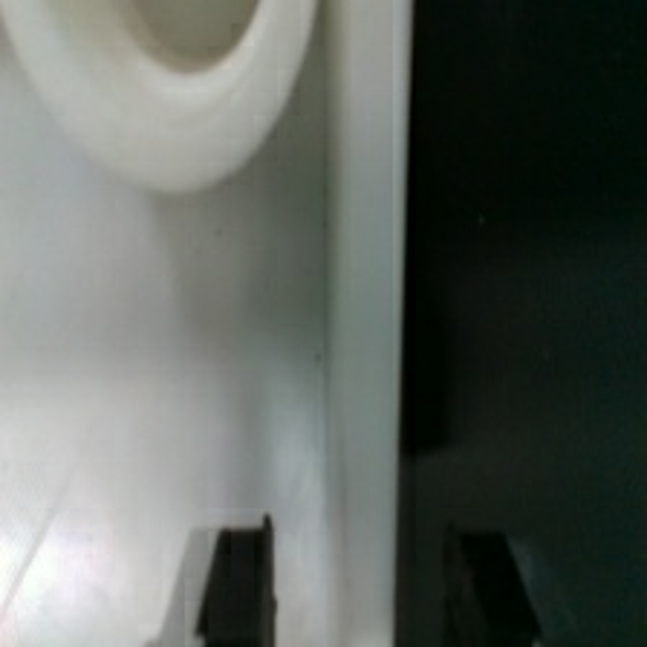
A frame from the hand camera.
> Roughly how far is point column 310, row 177 from point column 587, row 64 in the actual scene (mm)?
62
> What distance separates point column 310, row 177 from the camera (mm)?
94
> Depth to point column 449, row 76, please. Give it in mm.
96
> Any idea how far point column 449, row 76 is from point column 44, row 284 (mm)?
86
> please estimate depth for point column 44, row 284
Give it in mm.
93
> does point column 151, row 509 exceed 200 mm in distance from the camera
No
